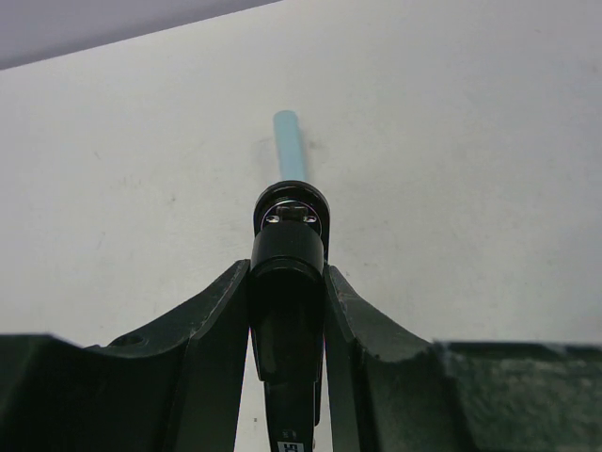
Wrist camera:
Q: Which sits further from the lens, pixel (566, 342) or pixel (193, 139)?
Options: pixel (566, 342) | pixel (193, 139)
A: pixel (193, 139)
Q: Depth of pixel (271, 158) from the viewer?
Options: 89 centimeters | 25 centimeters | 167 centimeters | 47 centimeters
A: 47 centimeters
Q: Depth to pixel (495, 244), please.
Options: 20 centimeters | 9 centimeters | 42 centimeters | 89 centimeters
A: 42 centimeters
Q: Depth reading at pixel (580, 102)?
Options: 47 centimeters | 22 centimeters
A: 47 centimeters
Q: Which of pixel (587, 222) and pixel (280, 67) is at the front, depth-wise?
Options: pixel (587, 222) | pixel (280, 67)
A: pixel (587, 222)
